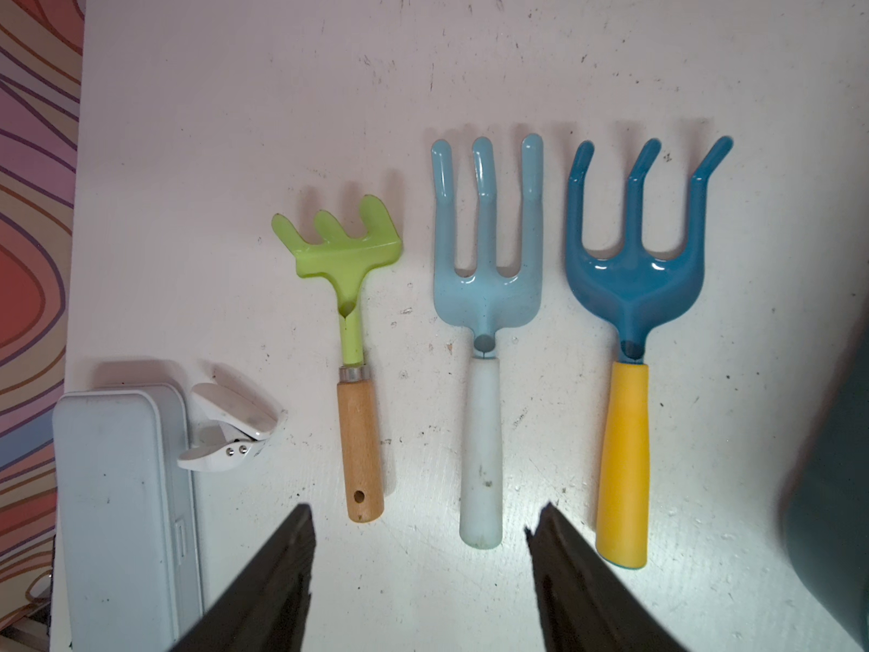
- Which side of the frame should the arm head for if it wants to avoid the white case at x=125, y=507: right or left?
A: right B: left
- A
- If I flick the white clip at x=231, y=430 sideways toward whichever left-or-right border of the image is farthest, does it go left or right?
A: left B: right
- B
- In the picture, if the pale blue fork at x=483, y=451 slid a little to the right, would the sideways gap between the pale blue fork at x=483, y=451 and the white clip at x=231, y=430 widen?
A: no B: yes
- B
